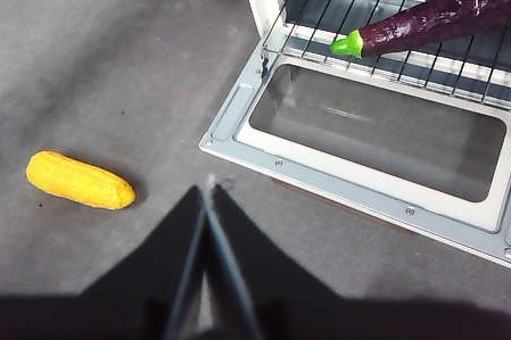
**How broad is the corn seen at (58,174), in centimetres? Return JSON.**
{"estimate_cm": 4.0}

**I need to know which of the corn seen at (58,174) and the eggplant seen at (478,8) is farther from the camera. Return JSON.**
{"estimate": "corn"}

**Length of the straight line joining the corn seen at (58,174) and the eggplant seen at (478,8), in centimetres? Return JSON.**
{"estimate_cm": 43.2}

